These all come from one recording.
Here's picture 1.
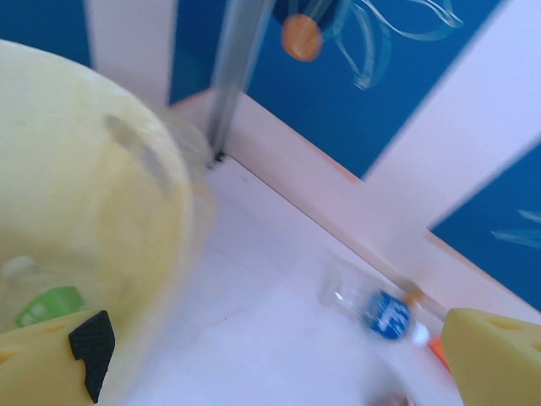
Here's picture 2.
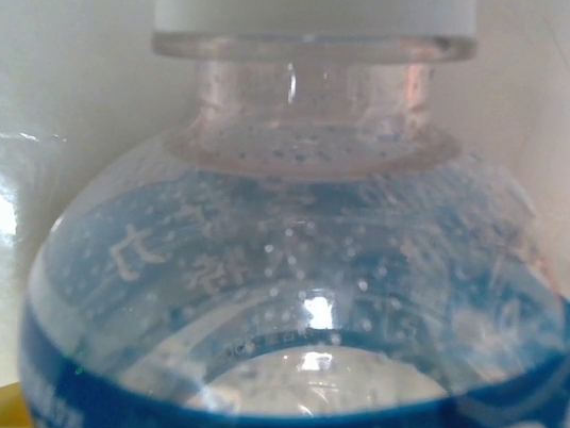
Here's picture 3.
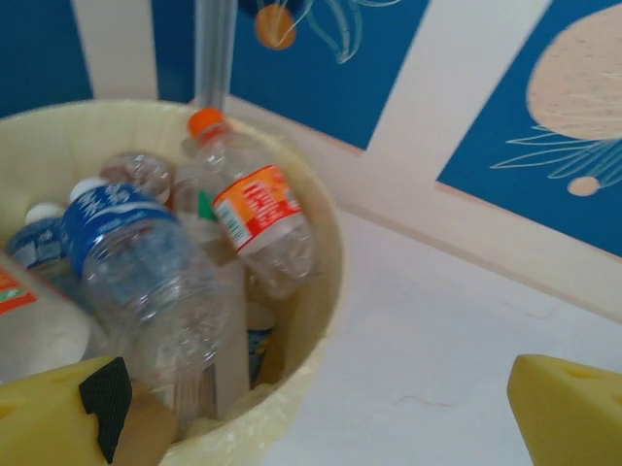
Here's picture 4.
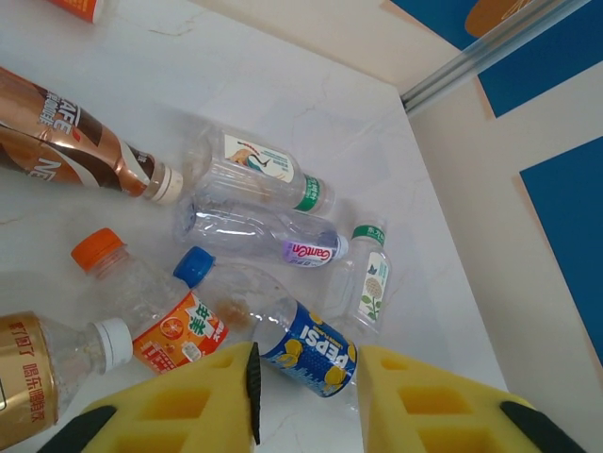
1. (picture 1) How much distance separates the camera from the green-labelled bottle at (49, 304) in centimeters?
Approx. 32.6 centimeters
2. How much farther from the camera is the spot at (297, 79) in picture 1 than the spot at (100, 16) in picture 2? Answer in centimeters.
43.6 centimeters
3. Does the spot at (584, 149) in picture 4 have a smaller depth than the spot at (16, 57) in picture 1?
No
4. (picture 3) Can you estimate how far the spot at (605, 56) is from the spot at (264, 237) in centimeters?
Approx. 46.2 centimeters
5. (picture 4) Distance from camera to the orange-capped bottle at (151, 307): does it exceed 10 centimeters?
Yes
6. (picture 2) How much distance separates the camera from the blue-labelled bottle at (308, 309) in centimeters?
Approx. 8.9 centimeters
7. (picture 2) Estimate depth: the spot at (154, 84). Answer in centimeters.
Approx. 7.1 centimeters
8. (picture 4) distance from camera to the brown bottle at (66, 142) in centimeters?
Approx. 24.0 centimeters
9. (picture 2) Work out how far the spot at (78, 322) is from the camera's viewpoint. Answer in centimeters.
Approx. 7.9 centimeters
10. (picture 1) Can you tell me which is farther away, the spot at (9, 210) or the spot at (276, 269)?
The spot at (276, 269)
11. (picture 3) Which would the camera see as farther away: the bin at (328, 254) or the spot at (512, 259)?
The spot at (512, 259)
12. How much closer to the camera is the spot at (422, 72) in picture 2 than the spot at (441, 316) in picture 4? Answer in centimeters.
47.6 centimeters
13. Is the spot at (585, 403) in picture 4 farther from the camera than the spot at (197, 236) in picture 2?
Yes
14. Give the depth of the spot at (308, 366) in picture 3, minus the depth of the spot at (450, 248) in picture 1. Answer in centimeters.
-30.3 centimeters
